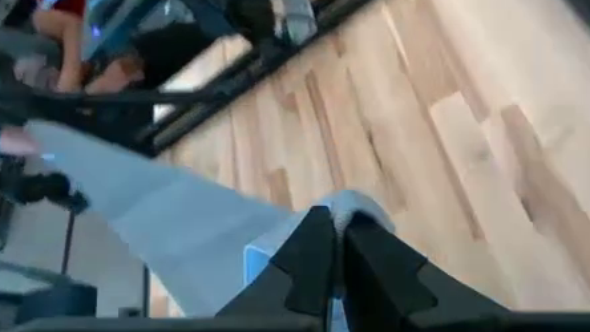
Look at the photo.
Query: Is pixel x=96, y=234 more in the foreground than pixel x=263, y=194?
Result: no
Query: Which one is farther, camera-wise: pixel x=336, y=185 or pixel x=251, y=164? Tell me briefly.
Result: Pixel x=251, y=164, I'd say.
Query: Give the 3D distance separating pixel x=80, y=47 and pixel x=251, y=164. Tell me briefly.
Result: The distance is about 802 millimetres.
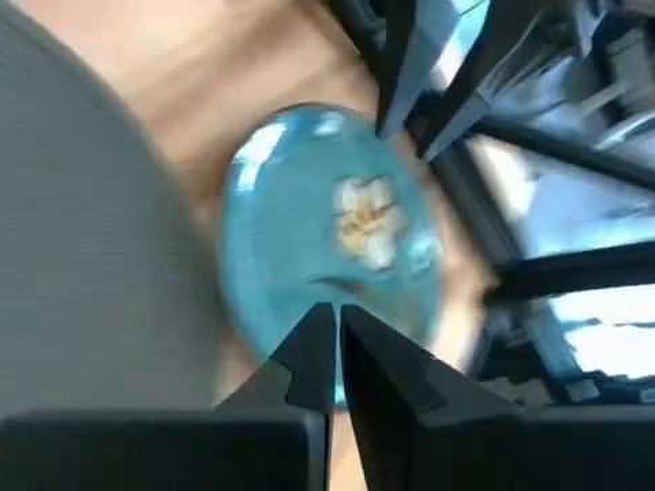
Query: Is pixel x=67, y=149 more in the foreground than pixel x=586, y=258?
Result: yes
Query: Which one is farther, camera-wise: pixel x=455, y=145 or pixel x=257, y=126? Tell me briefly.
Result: Pixel x=455, y=145, I'd say.
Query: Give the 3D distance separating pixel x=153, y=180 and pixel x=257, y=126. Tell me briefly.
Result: The distance is about 95 millimetres.
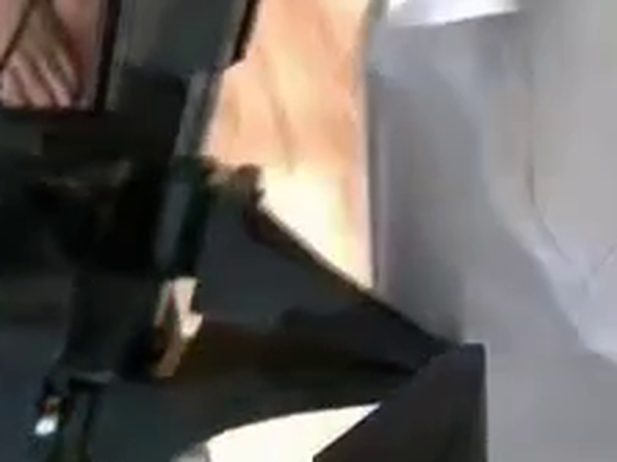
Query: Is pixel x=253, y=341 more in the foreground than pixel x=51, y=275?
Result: no
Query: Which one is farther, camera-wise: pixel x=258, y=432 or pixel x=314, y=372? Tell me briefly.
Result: Pixel x=258, y=432, I'd say.
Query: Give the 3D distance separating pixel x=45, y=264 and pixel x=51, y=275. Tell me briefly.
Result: The distance is about 2 millimetres.
